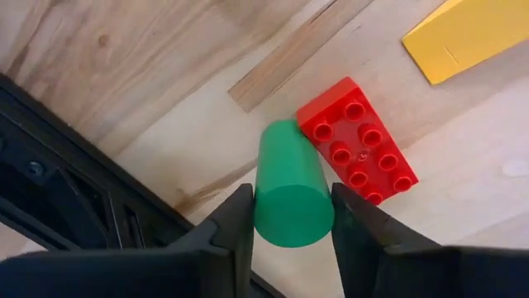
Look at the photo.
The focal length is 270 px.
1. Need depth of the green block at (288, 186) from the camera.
8.7 centimetres
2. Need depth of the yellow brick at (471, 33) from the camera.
11.0 centimetres
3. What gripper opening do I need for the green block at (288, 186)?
2.5 centimetres
